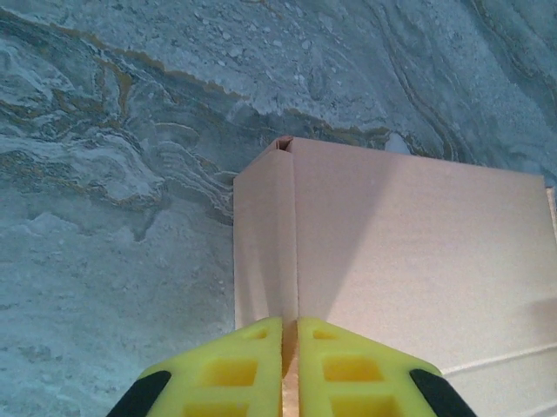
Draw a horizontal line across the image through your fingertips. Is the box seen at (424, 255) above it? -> Yes.
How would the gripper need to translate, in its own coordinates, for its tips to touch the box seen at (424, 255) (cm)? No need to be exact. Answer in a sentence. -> Relative to the jaws and in their own frame, the box seen at (424, 255) is 4 cm to the right, 1 cm up and 2 cm forward.
